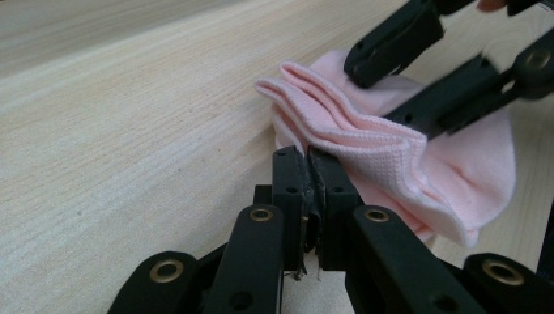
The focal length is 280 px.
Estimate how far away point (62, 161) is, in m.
0.098
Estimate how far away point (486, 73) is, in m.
0.090
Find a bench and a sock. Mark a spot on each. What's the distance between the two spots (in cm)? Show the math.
Bench: pixel (131, 131), depth: about 11.0 cm
Sock: pixel (365, 140), depth: about 8.4 cm
Offset in the image plane: about 8.3 cm
Depth offset = 11.0 - 8.4 = 2.6 cm
Distance = sqrt(offset in the image plane^2 + depth offset^2) = sqrt(8.3^2 + 2.6^2) = 8.7 cm
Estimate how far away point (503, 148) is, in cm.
9.6
